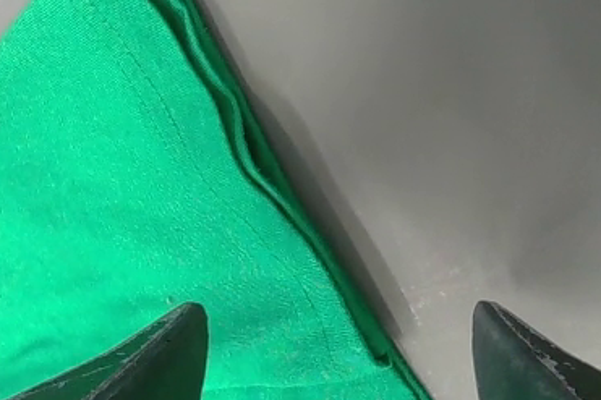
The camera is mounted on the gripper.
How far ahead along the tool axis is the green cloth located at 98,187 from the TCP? 57 millimetres in the pointing direction.
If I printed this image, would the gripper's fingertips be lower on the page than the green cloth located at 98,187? Yes.
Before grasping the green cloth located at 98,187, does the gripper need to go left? Yes.
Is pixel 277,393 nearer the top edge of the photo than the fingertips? No.
